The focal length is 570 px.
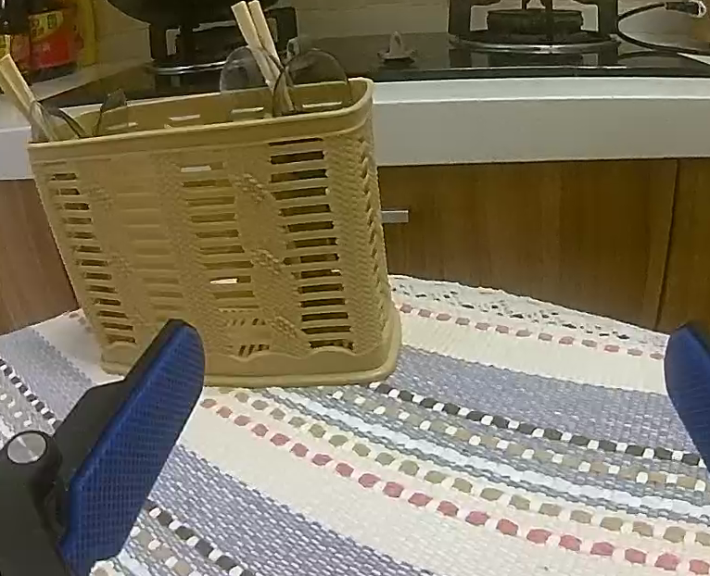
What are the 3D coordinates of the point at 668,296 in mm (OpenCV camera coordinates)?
(287, 18, 474)

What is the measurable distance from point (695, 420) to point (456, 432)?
17.6 centimetres

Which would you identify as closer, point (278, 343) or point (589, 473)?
point (589, 473)

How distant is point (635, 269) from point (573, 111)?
0.167 meters

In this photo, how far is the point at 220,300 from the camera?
28.6 centimetres

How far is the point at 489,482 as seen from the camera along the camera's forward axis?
0.232 m

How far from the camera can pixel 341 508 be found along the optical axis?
233 millimetres

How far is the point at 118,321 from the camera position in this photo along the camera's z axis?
0.310 meters

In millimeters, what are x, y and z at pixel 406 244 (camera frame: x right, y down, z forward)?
(43, -37, 474)

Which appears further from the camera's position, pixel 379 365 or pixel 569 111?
pixel 569 111

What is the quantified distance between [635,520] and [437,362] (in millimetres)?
140

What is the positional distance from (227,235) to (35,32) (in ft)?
2.710

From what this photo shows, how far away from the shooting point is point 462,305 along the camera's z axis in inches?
13.76

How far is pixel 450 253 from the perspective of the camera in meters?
0.476

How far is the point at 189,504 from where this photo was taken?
24.3cm

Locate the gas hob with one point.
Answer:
(535, 55)

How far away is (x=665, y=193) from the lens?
42.3 cm

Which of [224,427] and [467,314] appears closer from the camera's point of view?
[224,427]
